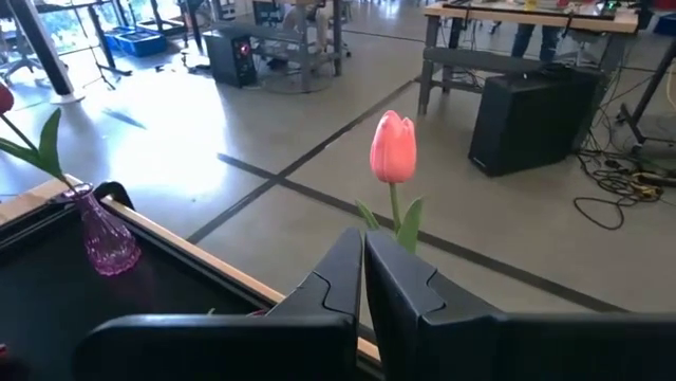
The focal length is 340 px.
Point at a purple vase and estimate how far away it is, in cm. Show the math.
Position in the image: (113, 252)
Opposite edges: (79, 184), (123, 271)
Size in pixels = √((123 - 79)² + (271 - 184)²) = 97 px
Actual size ≈ 15.0 cm
Distance = focal length · actual size / size in pixels = 340 · 15.0 / 97 = 52.6 cm
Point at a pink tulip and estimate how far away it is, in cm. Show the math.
Position in the image: (393, 147)
Opposite edges: (372, 146), (415, 146)
Size in pixels = 415 - 372 = 43 px
Actual size ≈ 2.9 cm
Distance = focal length · actual size / size in pixels = 340 · 2.9 / 43 = 22.9 cm
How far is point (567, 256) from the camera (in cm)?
161.2
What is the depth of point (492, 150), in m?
2.069
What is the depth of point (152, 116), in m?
2.980
